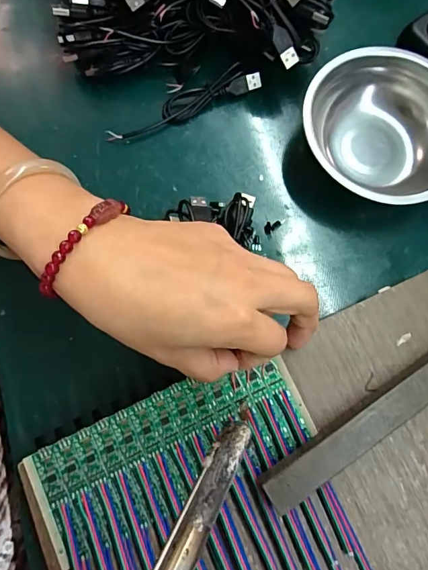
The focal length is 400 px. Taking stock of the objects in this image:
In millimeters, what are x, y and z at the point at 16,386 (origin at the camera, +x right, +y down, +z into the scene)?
(-138, 70, 286)

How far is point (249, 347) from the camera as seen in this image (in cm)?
20.4

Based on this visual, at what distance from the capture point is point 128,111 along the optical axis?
328 mm

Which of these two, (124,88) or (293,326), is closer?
(293,326)

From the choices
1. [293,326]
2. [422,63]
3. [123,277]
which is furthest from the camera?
[422,63]

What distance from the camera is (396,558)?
0.245m

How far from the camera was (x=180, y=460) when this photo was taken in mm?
249

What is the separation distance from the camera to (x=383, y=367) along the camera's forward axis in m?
0.267

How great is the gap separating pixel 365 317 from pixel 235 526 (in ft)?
0.497

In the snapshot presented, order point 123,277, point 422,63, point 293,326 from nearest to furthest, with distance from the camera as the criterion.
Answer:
point 123,277, point 293,326, point 422,63

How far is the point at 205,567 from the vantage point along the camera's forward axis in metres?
0.241

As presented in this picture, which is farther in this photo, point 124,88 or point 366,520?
point 124,88

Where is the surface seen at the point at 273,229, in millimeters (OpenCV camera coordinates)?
(46, -44, 315)

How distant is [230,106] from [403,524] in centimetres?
32.3

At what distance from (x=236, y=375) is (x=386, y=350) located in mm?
100

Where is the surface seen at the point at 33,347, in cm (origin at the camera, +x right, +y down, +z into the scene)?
(-12.8, 4.4, 29.0)

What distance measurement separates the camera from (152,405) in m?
0.253

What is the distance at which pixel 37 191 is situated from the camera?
7.91 inches

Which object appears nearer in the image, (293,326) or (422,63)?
(293,326)

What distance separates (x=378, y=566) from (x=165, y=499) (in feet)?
0.424

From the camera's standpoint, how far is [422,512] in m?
0.251

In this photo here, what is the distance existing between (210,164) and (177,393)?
0.592ft

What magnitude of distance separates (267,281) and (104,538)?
0.175 m
